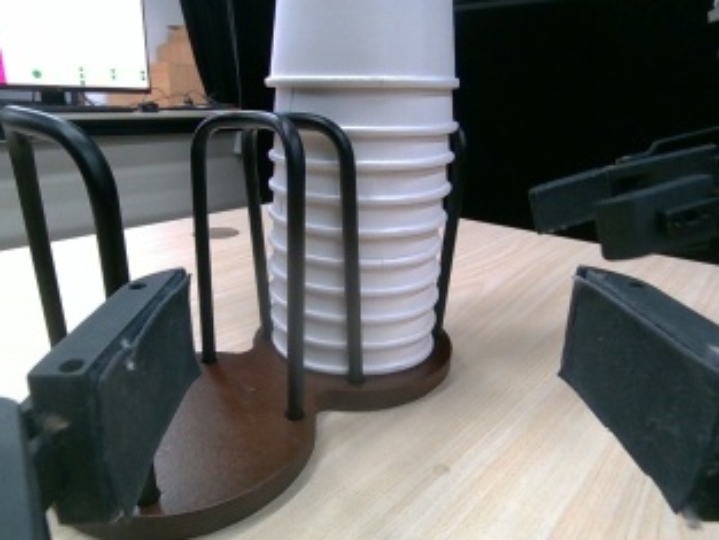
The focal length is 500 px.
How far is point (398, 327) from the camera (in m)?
0.230
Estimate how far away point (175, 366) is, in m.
0.084
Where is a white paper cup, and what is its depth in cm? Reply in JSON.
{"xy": [350, 31], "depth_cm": 19.3}
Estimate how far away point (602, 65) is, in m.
0.629
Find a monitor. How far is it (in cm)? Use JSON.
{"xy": [51, 40], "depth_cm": 151.2}
